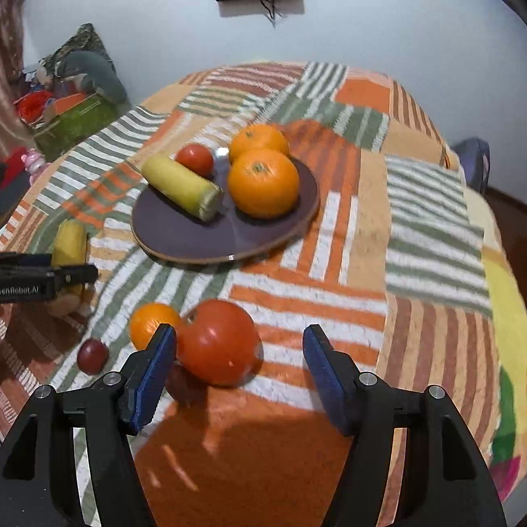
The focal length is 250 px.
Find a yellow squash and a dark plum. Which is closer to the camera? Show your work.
Yellow squash: pixel (181, 187), depth ≈ 22.7 cm
Dark plum: pixel (93, 355), depth ≈ 14.7 cm
Compare the depths: 14.7 < 22.7
Answer: dark plum
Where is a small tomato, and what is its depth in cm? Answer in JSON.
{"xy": [196, 159], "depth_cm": 25.6}
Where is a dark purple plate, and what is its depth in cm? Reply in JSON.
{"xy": [181, 235], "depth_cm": 22.5}
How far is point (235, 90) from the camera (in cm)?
42.7
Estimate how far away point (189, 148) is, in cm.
25.9
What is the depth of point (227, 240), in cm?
21.2
